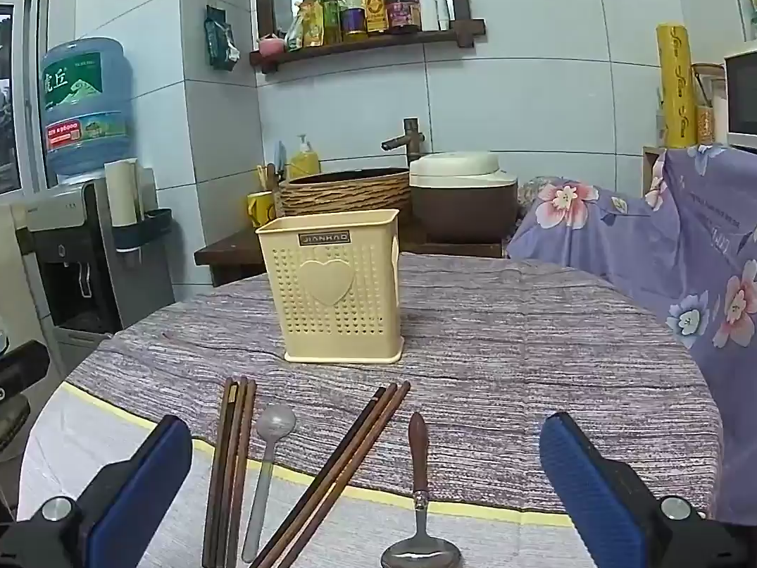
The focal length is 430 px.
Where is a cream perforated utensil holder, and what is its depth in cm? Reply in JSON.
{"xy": [329, 266], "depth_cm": 43.6}
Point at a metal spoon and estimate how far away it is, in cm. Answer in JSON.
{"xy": [420, 559], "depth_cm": 20.5}
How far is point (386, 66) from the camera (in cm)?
125.1
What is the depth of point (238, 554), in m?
0.238
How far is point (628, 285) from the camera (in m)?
0.771
